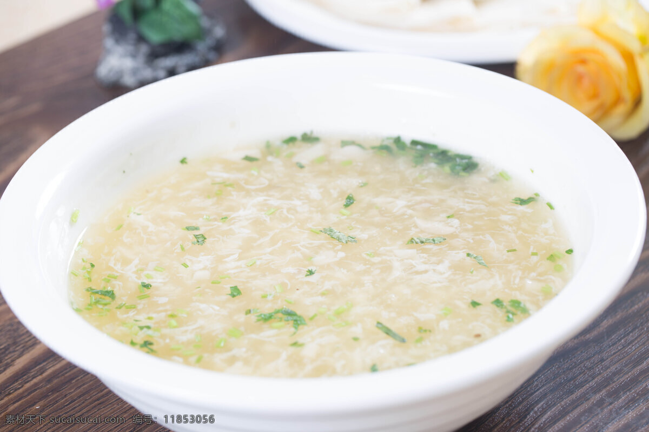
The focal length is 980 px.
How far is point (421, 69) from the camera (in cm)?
40.9
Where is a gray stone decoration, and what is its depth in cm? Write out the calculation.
Pixel: (153, 58)
Edges: (97, 65), (222, 44)
Apparent size = √((222 − 97)² + (65 − 44)²) = 127 px
Real size ≈ 6.8 cm
Distance = focal length × real size ÷ apparent size = 980 × 6.8 ÷ 127 = 52.5 cm
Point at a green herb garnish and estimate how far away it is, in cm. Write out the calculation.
Pixel: (286, 317)
Edges: (257, 314), (305, 321)
Apparent size = √((305 − 257)² + (321 − 314)²) = 49 px
Real size ≈ 1.6 cm
Distance = focal length × real size ÷ apparent size = 980 × 1.6 ÷ 49 = 32.0 cm
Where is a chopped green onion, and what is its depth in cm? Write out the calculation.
Pixel: (425, 240)
Edges: (405, 243), (445, 239)
Apparent size = √((445 − 405)² + (243 − 239)²) = 40 px
Real size ≈ 1.5 cm
Distance = focal length × real size ÷ apparent size = 980 × 1.5 ÷ 40 = 36.8 cm
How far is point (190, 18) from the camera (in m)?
0.524
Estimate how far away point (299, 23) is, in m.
0.508
